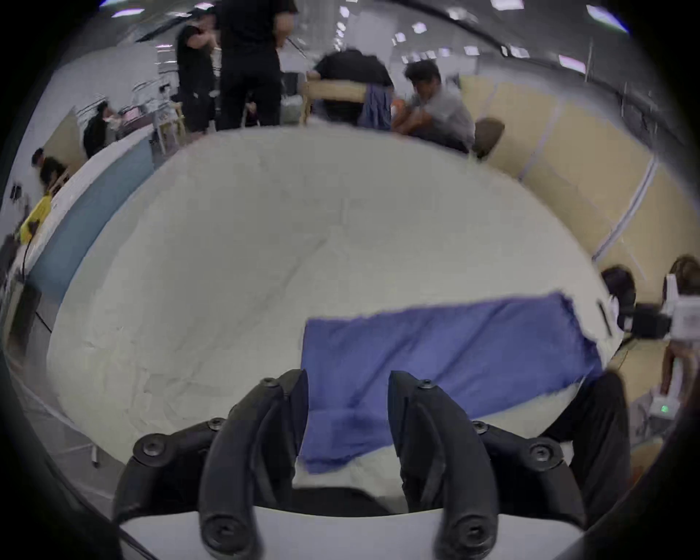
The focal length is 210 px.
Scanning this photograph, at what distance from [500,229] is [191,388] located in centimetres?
74.8

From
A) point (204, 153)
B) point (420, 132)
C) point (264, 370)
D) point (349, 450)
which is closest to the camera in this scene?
point (349, 450)

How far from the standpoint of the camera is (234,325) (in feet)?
0.741

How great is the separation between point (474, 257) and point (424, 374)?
0.283m

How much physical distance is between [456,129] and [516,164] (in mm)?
962

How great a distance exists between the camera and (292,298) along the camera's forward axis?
263 mm

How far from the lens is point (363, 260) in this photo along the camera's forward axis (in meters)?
0.322

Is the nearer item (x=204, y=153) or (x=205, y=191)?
(x=205, y=191)

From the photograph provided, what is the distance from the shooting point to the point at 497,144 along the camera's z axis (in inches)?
42.41

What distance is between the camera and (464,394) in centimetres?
21.4

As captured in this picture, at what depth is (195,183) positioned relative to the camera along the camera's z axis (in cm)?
39.7

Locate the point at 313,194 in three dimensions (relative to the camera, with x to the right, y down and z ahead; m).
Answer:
(-0.079, -0.186, 0.415)

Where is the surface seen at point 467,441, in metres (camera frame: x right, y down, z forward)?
(0.038, 0.052, 0.047)

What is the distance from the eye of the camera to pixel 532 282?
382 mm

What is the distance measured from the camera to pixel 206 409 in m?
0.161

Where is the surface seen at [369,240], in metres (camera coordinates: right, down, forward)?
(0.034, -0.071, 0.353)

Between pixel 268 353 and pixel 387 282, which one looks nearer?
pixel 268 353

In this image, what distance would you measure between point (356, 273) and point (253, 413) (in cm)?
25.2

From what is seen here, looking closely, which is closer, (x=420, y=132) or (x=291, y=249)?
(x=291, y=249)

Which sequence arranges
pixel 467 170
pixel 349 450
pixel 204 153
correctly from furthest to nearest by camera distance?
pixel 467 170, pixel 204 153, pixel 349 450

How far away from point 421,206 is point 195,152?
0.807m

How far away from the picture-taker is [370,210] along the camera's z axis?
1.342 feet

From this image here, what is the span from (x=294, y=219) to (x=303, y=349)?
0.234 meters
